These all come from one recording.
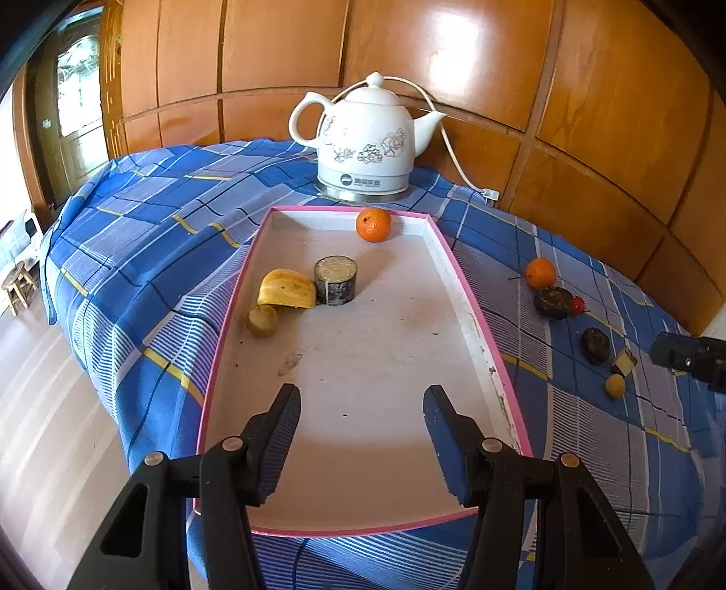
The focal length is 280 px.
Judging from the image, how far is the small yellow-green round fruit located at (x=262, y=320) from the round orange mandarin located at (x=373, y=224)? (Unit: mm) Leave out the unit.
155
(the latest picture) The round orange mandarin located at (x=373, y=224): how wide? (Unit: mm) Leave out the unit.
39
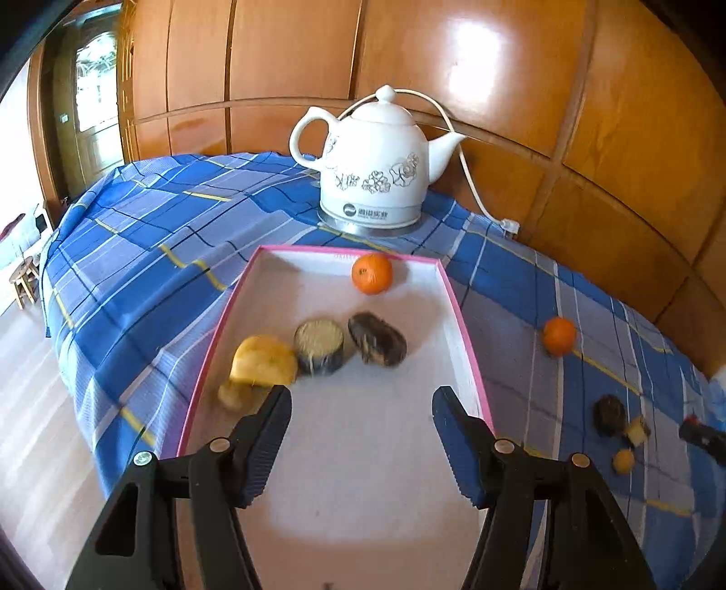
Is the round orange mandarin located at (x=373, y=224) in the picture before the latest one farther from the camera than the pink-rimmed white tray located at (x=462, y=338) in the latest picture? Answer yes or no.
yes
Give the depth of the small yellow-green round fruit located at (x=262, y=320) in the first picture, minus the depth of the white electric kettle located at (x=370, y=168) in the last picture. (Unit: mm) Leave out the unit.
-102
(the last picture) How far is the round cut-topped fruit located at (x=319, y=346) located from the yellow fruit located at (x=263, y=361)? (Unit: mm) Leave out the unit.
39
